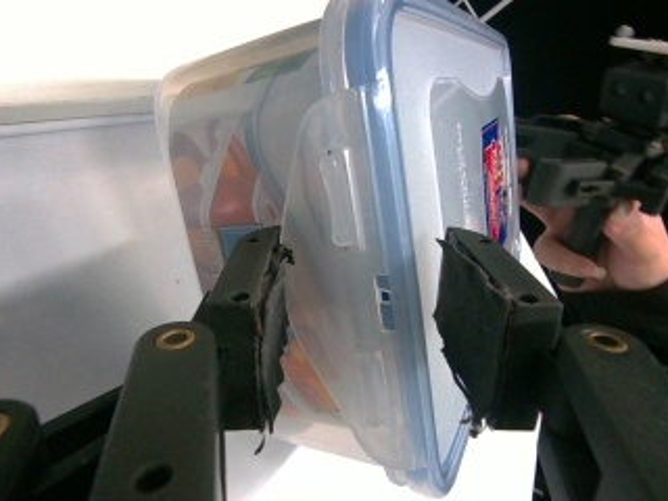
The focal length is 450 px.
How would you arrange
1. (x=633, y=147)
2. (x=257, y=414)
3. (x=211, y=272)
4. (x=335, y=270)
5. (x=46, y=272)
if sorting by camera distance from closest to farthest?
1. (x=257, y=414)
2. (x=335, y=270)
3. (x=46, y=272)
4. (x=211, y=272)
5. (x=633, y=147)

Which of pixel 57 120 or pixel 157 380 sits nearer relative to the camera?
pixel 157 380

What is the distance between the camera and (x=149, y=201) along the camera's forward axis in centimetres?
15.6

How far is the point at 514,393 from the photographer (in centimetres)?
7.7

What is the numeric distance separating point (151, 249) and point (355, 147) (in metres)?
0.090

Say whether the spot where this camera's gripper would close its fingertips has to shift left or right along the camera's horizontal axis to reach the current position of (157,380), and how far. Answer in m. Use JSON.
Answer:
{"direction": "left", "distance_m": 0.030}

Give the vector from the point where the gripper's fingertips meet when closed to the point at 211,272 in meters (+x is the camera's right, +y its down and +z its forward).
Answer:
(-0.046, 0.000, 0.033)

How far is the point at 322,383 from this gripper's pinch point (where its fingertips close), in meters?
0.029

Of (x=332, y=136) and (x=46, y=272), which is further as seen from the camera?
(x=46, y=272)

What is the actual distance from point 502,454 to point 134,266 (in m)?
0.238

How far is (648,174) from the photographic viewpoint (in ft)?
0.827

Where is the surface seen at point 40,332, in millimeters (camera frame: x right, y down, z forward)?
(-75, 21, 113)

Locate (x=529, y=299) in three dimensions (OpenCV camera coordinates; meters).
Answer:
(0.032, 0.008, 0.076)

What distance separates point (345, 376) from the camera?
0.350 feet

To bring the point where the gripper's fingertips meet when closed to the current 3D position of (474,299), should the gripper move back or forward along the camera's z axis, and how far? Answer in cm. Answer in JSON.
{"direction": "back", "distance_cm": 2.9}

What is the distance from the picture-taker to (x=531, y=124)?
12.14 inches

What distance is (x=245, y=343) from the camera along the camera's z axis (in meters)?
0.076

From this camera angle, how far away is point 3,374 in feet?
0.339

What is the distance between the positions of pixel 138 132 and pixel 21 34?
4.5 centimetres

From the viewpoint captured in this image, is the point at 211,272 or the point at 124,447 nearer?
the point at 124,447

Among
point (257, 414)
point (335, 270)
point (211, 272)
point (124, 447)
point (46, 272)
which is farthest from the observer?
point (211, 272)

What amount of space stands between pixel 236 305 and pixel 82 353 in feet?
0.227

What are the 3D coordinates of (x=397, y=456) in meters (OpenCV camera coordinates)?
(0.014, 0.047, 0.103)

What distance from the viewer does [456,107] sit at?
14.5 cm

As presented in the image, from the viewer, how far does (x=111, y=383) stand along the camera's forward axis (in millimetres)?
121

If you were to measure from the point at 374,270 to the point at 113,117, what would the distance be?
4.72 inches

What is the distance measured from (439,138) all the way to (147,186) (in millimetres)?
101
